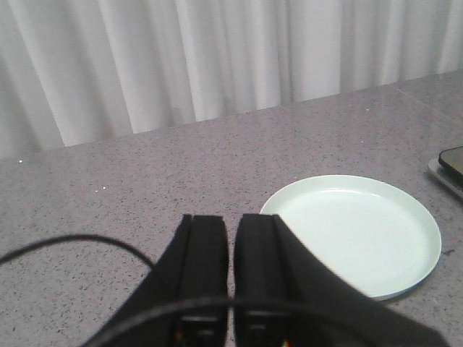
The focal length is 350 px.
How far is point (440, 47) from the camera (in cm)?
74.6
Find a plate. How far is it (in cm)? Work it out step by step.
Pixel: (370, 231)
Edge pixels: (305, 179), (424, 276)
Size in the image = √((424 - 305)² + (276 - 179)²) = 154 px
Actual size ≈ 17.4 cm
Distance = focal length × actual size / size in the image = 350 × 17.4 / 154 = 39.5 cm
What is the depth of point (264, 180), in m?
0.509
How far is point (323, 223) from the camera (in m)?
0.411
